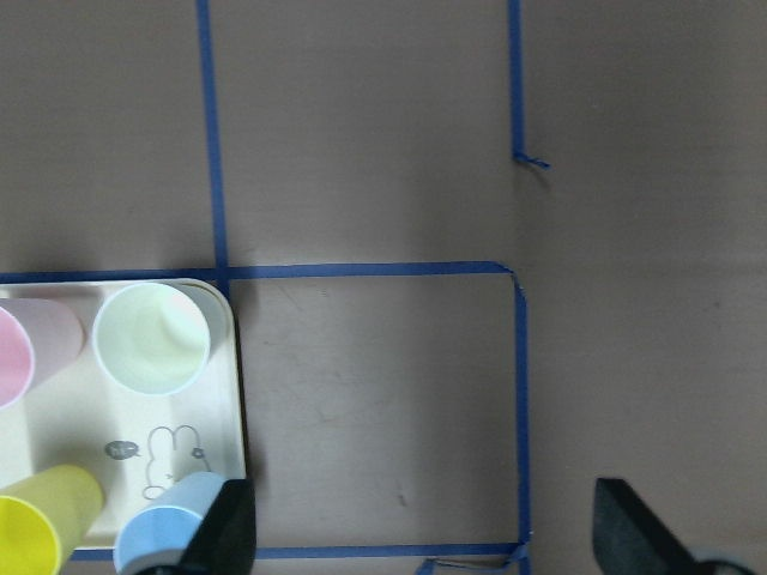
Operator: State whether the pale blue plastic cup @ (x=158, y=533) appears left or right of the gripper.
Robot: Easy: left.
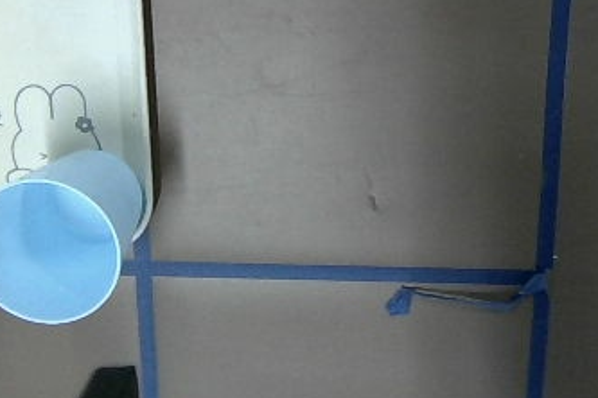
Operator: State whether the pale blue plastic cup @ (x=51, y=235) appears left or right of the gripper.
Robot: Easy: left.
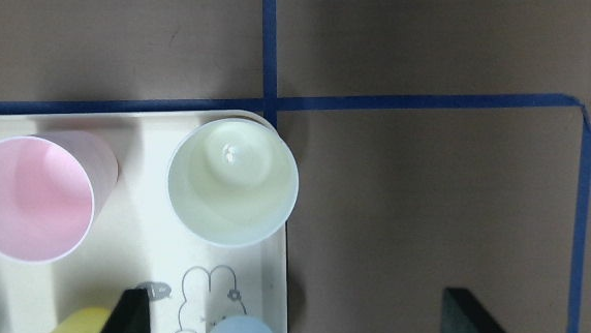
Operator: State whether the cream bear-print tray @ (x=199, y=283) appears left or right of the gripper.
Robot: Easy: left.
